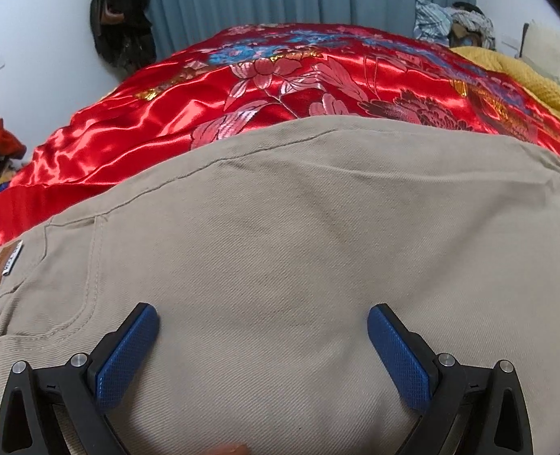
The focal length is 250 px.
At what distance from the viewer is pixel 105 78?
1456mm

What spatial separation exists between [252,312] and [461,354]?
3.34 inches

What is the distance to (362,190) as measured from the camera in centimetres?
11.4

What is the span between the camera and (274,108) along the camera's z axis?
16.7cm

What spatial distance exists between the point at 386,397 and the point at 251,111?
18.4cm

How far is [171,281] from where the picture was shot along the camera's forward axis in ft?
0.32

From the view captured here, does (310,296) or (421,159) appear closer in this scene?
(310,296)

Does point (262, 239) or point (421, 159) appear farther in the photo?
point (421, 159)

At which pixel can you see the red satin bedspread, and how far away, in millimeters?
[110,145], 175 millimeters

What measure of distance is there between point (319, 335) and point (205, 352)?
4.2 centimetres

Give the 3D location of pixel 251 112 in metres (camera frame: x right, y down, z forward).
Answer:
(-0.020, -0.084, 0.167)

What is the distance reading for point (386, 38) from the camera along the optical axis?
2.223 ft

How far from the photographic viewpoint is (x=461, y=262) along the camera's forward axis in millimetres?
93

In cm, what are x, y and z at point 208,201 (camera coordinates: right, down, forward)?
(-3.4, -1.3, 11.5)

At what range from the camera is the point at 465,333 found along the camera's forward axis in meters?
0.07

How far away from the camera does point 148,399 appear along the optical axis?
6.5 centimetres

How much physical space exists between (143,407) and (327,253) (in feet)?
0.31

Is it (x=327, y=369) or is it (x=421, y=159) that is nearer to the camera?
(x=327, y=369)
